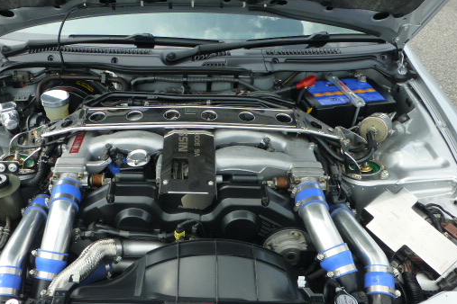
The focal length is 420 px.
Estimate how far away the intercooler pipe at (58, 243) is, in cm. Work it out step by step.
Opposite edges: (66, 175), (38, 297)
Real size ≈ 29.4 cm
Size in the image = √((66 - 38)² + (297 - 175)²) = 125 px
Distance from the camera = focal length · real size / size in the image = 420 · 29.4 / 125 = 98.8 cm
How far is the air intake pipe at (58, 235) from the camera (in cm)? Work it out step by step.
Opposite edges: (68, 174), (39, 296)
Real size ≈ 29.2 cm
Size in the image = √((68 - 39)² + (296 - 174)²) = 125 px
Distance from the camera = focal length · real size / size in the image = 420 · 29.2 / 125 = 98.1 cm
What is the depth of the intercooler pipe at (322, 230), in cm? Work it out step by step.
Opposite edges: (301, 182), (352, 293)
Real size ≈ 28.4 cm
Size in the image = √((352 - 301)² + (293 - 182)²) = 122 px
Distance from the camera = focal length · real size / size in the image = 420 · 28.4 / 122 = 97.8 cm
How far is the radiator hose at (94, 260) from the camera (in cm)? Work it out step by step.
Opposite edges: (45, 294), (161, 242)
Real size ≈ 28.0 cm
Size in the image = √((161 - 45)² + (294 - 242)²) = 127 px
Distance from the camera = focal length · real size / size in the image = 420 · 28.0 / 127 = 92.6 cm
